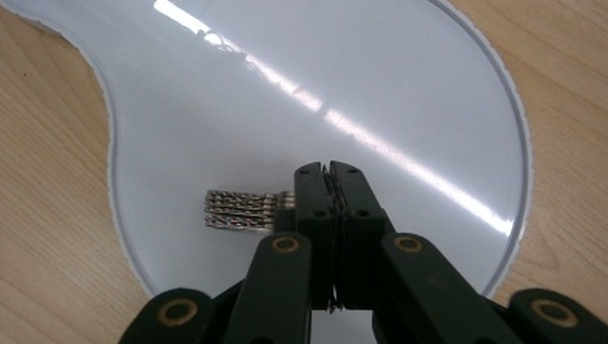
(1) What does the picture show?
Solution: A dark robot gripper reaches over a shiny pale tray holding a small bundle of twisted metal pieces, on a table.
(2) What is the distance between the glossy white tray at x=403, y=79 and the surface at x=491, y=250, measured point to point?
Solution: 7.7 cm
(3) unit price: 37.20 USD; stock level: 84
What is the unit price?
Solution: 37.20 USD
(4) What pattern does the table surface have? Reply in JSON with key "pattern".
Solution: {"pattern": "wood grain"}
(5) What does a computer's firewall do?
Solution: It filters network traffic to block unwanted connections.
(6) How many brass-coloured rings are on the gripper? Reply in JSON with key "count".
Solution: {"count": 4}
